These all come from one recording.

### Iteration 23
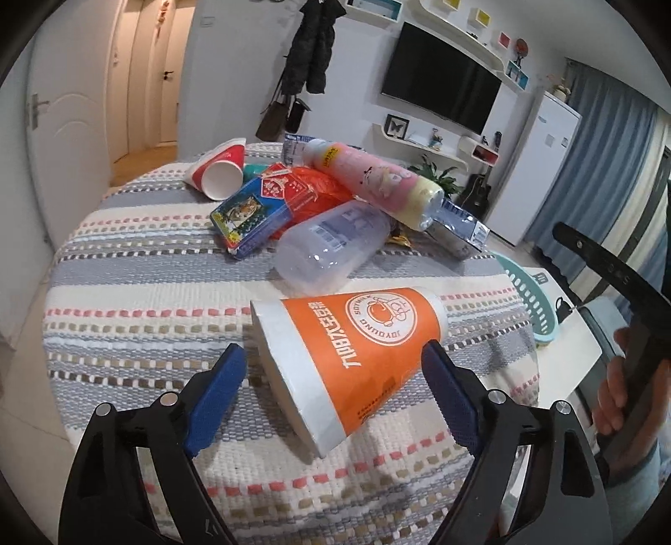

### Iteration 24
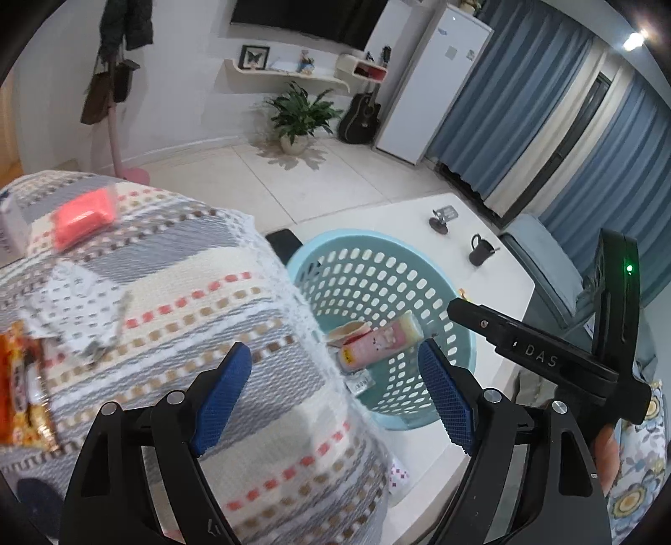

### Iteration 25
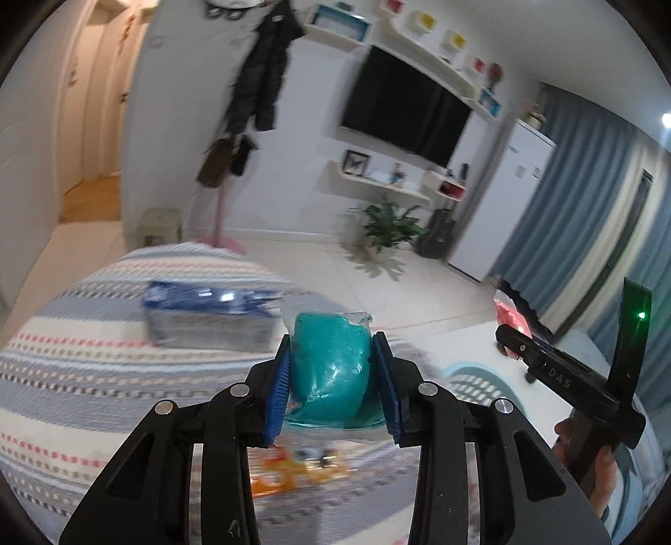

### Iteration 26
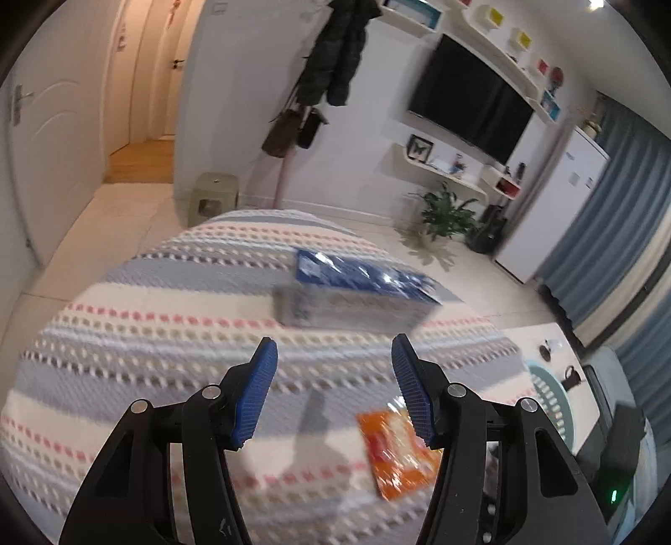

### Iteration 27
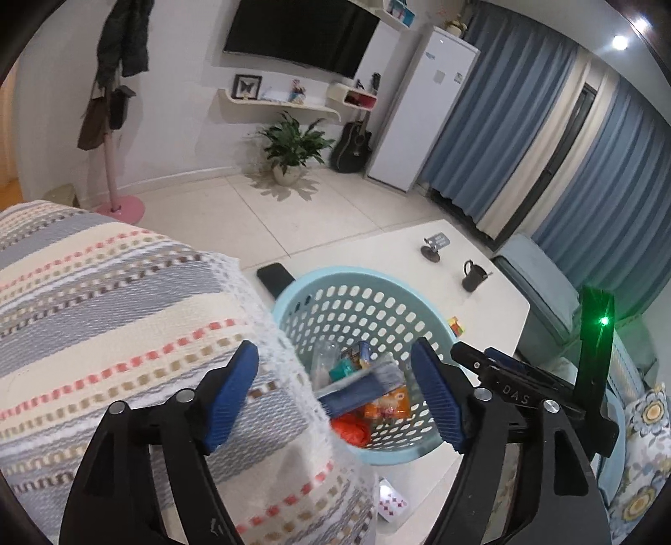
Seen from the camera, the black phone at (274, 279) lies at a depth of 65.2 cm.
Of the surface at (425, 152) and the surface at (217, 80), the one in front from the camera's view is the surface at (217, 80).
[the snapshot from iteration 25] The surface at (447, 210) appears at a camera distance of 234.3 cm.
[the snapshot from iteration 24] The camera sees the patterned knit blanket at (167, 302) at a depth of 14.3 cm.
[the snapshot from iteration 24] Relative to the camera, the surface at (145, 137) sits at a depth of 107.7 cm.
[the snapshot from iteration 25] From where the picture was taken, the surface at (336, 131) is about 152.1 cm away.
